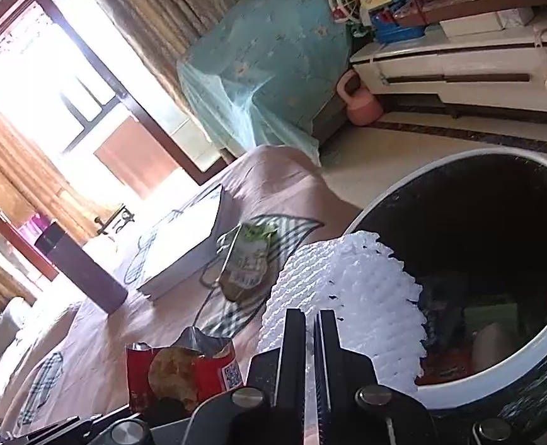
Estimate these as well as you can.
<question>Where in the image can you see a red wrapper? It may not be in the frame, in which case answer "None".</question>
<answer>(x=183, y=370)</answer>
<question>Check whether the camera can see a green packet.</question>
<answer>yes</answer>
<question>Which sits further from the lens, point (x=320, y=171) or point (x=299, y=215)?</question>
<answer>point (x=320, y=171)</answer>
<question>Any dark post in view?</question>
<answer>yes</answer>
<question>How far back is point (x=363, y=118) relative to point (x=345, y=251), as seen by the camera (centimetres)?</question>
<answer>156.4 cm</answer>
